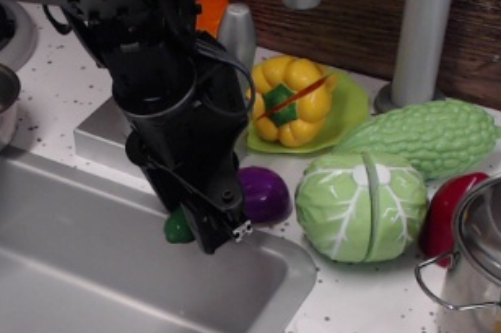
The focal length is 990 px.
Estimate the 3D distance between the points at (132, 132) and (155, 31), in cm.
10.3
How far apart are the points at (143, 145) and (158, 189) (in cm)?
3.5
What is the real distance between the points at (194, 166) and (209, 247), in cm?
5.6
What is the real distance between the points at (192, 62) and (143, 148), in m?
0.075
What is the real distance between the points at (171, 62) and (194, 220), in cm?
9.8
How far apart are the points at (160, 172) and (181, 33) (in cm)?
13.1
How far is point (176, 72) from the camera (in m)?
0.436
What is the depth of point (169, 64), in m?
0.430
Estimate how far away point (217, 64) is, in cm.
45.4
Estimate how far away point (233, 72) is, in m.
0.460
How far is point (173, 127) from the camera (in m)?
0.463
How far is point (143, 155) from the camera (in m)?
0.521
